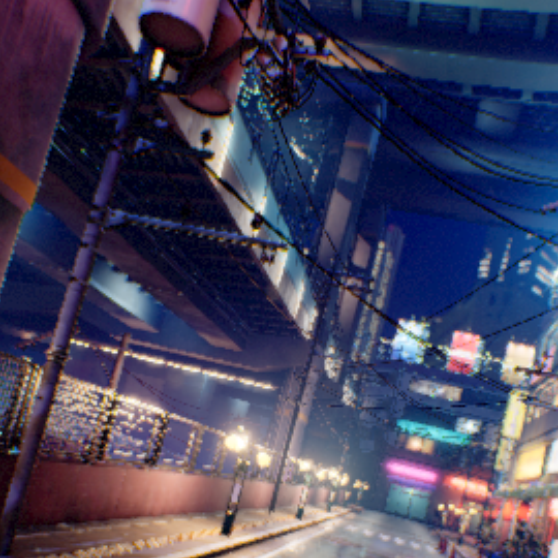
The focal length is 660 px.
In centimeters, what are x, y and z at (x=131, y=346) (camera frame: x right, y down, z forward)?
(-939, 461, 4215)

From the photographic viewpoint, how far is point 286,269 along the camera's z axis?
31000 mm

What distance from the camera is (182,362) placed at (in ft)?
135

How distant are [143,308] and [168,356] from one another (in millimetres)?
4892

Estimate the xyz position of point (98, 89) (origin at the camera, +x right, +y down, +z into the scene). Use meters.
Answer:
(-4.42, -4.39, 17.46)

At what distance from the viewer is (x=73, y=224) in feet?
74.9

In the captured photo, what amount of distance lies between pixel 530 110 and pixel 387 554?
30.7 m

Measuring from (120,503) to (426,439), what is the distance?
2356 inches

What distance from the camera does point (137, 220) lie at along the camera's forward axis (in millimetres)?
8174

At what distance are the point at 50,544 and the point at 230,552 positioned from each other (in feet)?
16.8

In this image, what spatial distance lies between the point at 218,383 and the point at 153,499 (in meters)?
40.0

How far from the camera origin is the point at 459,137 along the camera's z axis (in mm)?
45841

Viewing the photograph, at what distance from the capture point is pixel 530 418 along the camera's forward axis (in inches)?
1259

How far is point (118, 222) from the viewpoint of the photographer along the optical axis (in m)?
8.20

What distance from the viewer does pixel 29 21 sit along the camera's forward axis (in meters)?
10.4

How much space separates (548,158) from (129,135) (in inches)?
1609

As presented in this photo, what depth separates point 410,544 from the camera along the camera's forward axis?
28131mm

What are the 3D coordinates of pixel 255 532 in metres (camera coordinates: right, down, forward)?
(-0.60, 6.43, 15.77)
